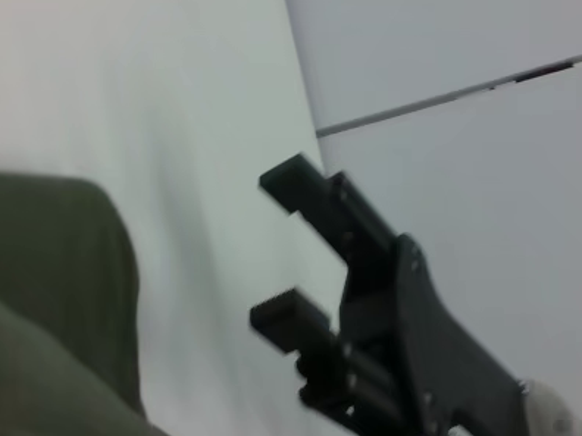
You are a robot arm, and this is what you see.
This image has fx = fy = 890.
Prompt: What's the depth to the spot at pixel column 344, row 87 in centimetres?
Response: 71.4

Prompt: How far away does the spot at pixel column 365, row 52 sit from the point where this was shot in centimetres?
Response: 70.8

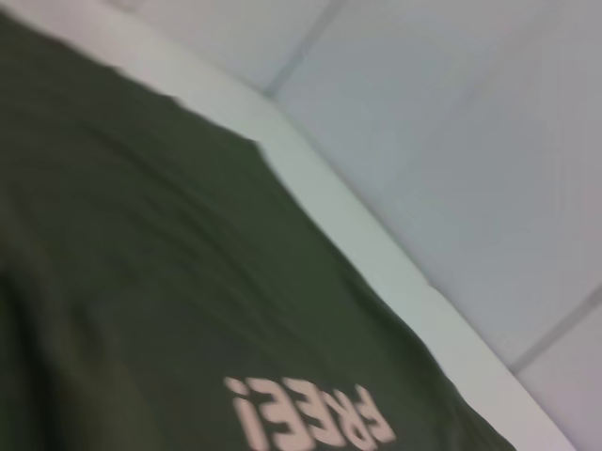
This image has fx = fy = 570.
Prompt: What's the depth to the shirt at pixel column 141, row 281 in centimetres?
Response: 37.2

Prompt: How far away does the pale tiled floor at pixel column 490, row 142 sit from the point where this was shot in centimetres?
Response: 97.0

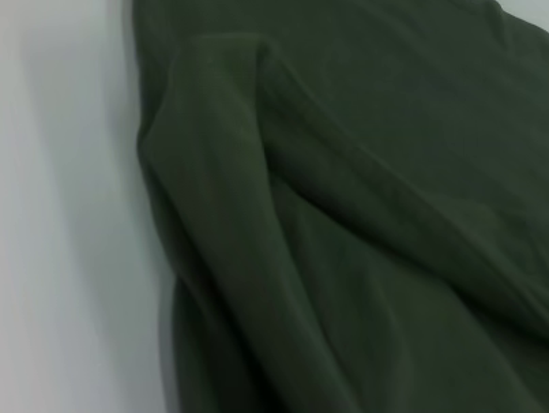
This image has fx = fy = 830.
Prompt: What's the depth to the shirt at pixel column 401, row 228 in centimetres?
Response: 30.6

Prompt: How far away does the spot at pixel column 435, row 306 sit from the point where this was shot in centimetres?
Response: 29.7

